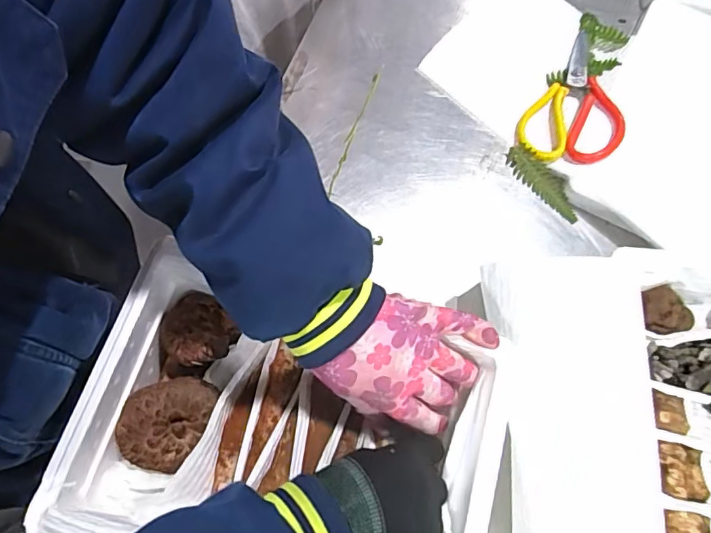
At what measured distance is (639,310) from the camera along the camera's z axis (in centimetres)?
41.1

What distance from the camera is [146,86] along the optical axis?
0.866ft

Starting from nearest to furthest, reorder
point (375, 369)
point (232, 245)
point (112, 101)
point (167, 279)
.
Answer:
1. point (112, 101)
2. point (232, 245)
3. point (375, 369)
4. point (167, 279)

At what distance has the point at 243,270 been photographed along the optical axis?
297mm

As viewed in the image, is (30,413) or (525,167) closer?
(30,413)

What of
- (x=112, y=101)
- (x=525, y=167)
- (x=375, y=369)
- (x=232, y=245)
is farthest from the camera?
(x=525, y=167)

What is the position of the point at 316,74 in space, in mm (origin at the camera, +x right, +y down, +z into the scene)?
(-47, -230, 606)

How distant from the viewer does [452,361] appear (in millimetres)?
367

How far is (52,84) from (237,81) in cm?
10.1

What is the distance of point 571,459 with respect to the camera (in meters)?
0.441

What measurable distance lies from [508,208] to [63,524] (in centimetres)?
49.1

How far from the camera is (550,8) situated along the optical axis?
2.152ft

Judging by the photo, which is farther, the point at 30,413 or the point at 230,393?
the point at 230,393

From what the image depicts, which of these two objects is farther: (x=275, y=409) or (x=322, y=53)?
(x=322, y=53)

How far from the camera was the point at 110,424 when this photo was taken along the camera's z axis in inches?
15.02

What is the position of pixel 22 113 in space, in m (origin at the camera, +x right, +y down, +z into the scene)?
(-0.132, -0.061, 0.194)

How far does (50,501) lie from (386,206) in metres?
0.397

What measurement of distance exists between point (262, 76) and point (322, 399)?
24.9cm

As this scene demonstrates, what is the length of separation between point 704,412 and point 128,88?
433 mm

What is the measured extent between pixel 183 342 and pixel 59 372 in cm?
9.1

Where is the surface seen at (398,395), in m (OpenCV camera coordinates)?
(0.029, 0.088, 0.351)

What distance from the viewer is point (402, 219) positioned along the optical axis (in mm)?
552

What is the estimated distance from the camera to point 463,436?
382 mm
